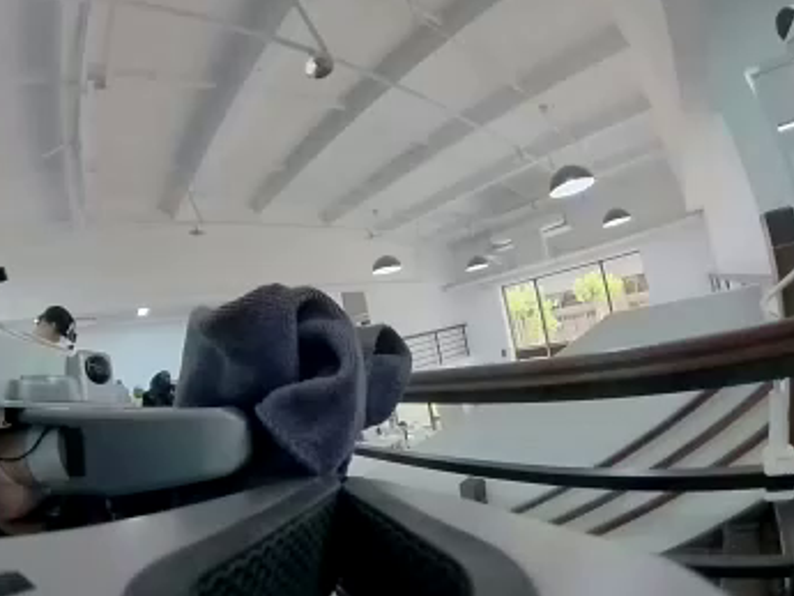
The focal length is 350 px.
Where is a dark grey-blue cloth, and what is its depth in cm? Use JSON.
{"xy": [279, 355], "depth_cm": 11.8}
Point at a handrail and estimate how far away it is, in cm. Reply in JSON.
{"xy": [613, 371], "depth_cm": 49.5}
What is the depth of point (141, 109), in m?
2.992
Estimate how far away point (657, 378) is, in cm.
44.2
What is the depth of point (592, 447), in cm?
181.2
